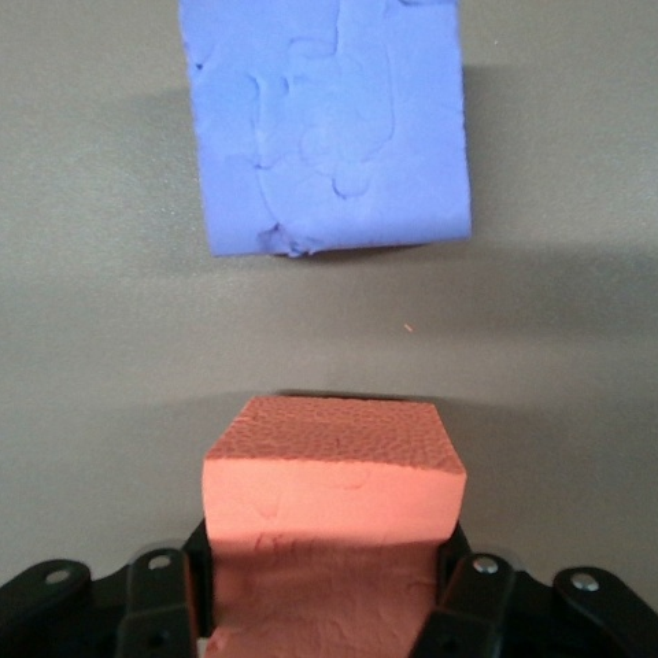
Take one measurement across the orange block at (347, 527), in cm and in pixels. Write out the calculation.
True size ~ 5.9 cm
Endpoints: (207, 527), (453, 527)
Size in pixels = 453 - 207 = 246 px
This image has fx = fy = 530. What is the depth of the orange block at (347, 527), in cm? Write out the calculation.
Distance = focal length * true size / size in pixels = 530 * 5.9 / 246 = 12.7 cm
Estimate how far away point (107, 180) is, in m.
0.182
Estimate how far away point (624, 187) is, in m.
0.176
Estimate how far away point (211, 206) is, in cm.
12.3
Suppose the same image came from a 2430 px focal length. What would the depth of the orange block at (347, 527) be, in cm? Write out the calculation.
Distance = focal length * true size / size in pixels = 2430 * 5.9 / 246 = 58.3 cm
